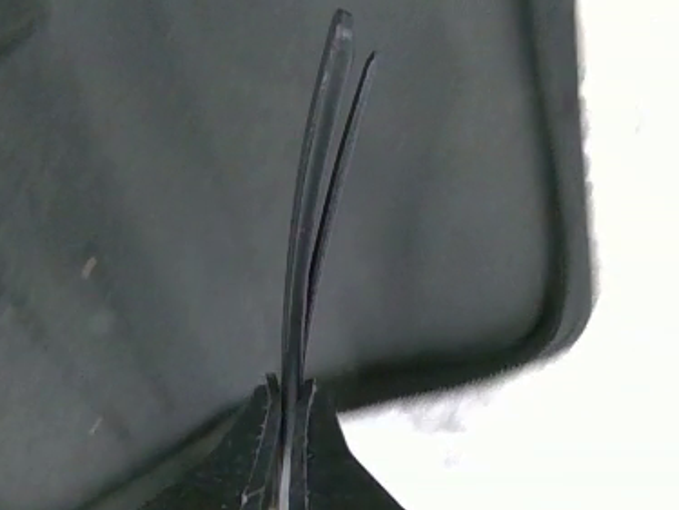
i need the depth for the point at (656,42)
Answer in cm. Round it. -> 17
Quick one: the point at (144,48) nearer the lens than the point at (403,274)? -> yes
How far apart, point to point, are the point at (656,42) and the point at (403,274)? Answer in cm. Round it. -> 8
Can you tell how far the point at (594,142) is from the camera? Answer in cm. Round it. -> 19
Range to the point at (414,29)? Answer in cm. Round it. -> 17
